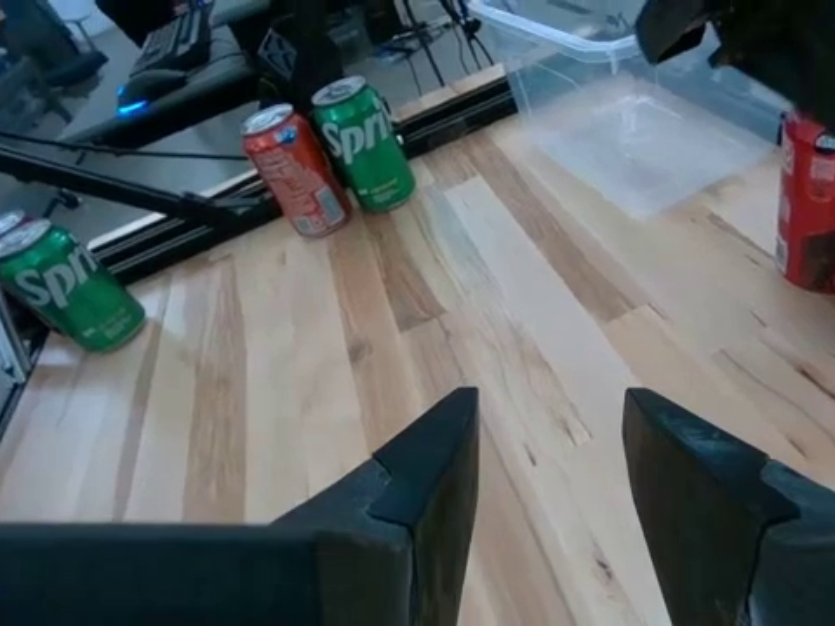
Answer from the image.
<question>Rebuilding this photo as paper cutout layers, should the red can at column 825, row 167 be placed behind the green soda can at column 348, row 112?
A) yes
B) no</question>
<answer>B) no</answer>
<question>After turning this image a quarter turn clockwise, is the red can at column 825, row 167 below or above the green soda can at column 348, row 112?
A) above
B) below</question>
<answer>B) below</answer>
<question>Of the red can at column 825, row 167 or the green soda can at column 348, row 112, which one would someone be wrong to call the one on the right in this photo?
A) the red can
B) the green soda can</question>
<answer>B) the green soda can</answer>
<question>A helper must lay a rope straight from the camera to one object. Which requires the longest rope, the red can at column 825, row 167 or the green soda can at column 348, row 112?
A) the green soda can
B) the red can</question>
<answer>A) the green soda can</answer>
